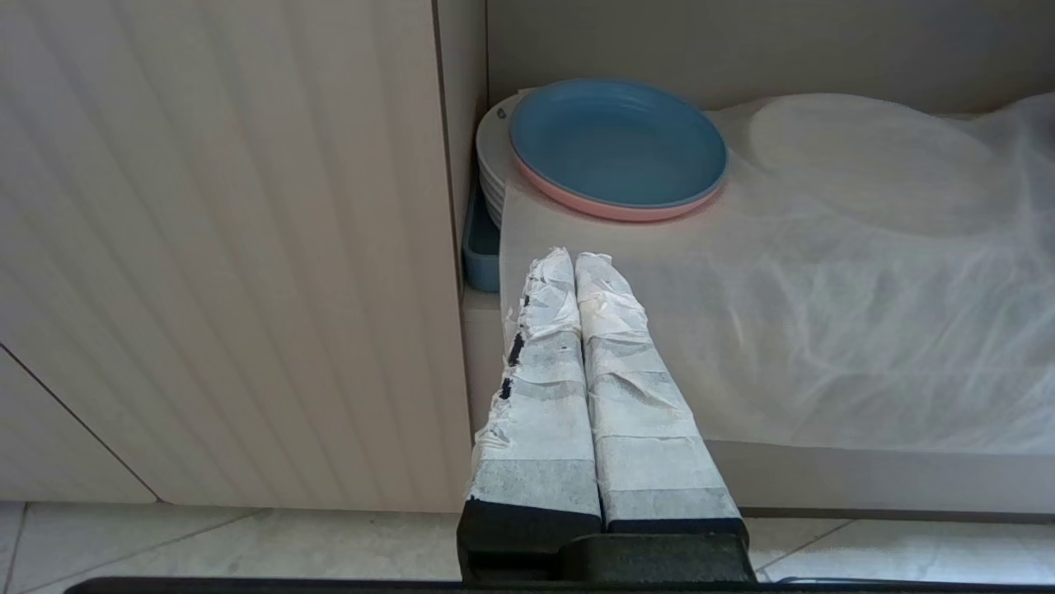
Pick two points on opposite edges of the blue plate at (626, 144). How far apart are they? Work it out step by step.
Real size ≈ 19.1 cm
Endpoints: (511, 121), (726, 164)
Size in the image = √((726 − 511)² + (164 − 121)²) = 219 px
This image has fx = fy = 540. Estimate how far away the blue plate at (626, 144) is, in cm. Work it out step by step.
Distance from the camera = focal length × real size / size in the image = 540 × 19.1 / 219 = 47.1 cm
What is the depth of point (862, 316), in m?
0.441
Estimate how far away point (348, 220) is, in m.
0.350
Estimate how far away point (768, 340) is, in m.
0.450
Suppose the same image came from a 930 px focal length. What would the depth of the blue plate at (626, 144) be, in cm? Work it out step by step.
Distance from the camera = focal length × real size / size in the image = 930 × 19.1 / 219 = 81.1 cm
